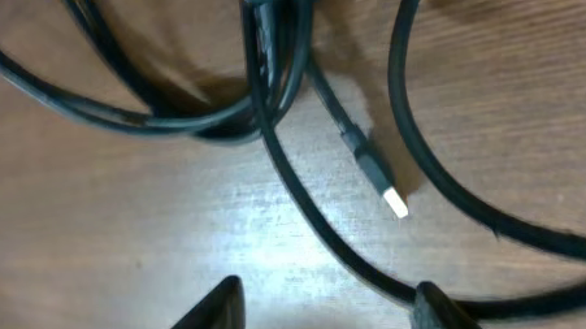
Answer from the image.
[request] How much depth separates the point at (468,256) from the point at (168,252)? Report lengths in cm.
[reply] 11.8 cm
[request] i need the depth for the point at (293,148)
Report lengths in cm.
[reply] 19.1 cm
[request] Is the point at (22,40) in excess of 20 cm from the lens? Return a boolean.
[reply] True
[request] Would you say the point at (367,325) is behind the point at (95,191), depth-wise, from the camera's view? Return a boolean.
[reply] False
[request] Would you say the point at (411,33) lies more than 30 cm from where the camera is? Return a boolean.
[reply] False
